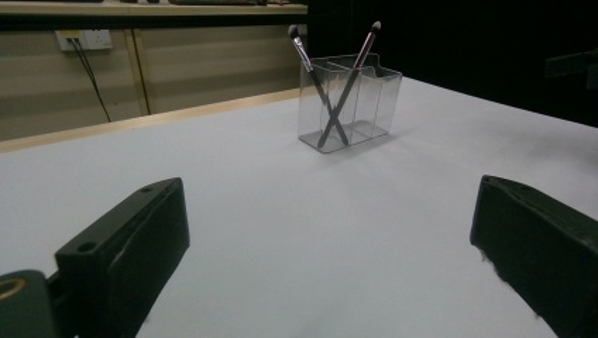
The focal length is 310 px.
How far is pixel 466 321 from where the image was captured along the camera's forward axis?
0.192 meters

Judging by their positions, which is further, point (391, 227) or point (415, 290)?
point (391, 227)

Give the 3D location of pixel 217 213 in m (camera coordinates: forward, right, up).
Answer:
(0.269, -0.072, -0.039)

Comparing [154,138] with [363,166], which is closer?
[363,166]

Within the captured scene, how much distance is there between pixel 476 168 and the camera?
0.364 m

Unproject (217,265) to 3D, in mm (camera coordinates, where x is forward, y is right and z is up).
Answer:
(220, -59, -69)

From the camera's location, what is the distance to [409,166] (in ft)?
1.182

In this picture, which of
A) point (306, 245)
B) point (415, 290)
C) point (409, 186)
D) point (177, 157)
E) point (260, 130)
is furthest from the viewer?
point (260, 130)

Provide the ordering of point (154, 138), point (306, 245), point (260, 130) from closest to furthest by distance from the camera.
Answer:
point (306, 245)
point (154, 138)
point (260, 130)

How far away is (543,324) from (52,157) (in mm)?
462

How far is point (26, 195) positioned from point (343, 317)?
0.297 metres

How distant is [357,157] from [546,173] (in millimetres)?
224

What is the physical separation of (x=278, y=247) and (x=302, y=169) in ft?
0.394

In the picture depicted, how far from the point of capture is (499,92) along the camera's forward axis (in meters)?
0.972

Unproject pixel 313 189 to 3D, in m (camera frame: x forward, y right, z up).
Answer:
(0.310, 0.015, -0.020)

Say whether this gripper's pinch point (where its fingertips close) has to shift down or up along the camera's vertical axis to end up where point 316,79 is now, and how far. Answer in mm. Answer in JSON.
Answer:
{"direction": "up", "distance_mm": 110}

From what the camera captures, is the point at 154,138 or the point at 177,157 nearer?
the point at 177,157

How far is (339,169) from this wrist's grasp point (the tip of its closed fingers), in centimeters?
23.4

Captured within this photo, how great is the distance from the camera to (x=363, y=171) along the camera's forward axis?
13.63 inches

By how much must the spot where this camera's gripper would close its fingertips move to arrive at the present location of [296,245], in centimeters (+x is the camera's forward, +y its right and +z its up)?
(12.7, -1.2, -5.3)

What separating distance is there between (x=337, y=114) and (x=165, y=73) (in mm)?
1305

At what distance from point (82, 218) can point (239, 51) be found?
1497 millimetres

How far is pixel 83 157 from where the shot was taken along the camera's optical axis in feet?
1.106

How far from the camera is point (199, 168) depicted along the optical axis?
0.331 metres

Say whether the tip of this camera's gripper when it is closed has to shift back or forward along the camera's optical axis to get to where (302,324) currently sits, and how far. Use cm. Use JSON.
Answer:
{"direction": "forward", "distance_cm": 7.1}

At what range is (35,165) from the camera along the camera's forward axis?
1.042 ft

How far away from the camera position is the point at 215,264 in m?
0.221
